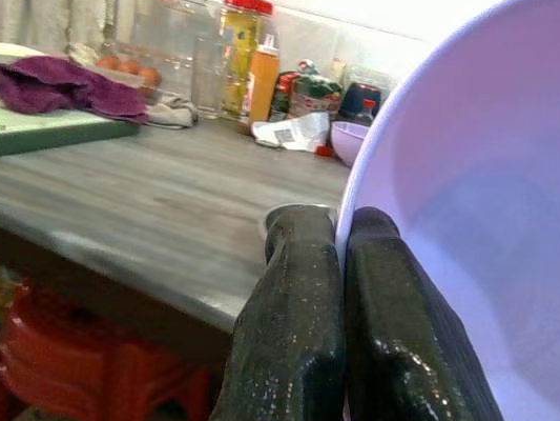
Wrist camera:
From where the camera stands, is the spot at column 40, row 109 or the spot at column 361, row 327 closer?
the spot at column 361, row 327
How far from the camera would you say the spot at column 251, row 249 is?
about 38 cm
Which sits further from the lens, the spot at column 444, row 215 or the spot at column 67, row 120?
the spot at column 67, row 120
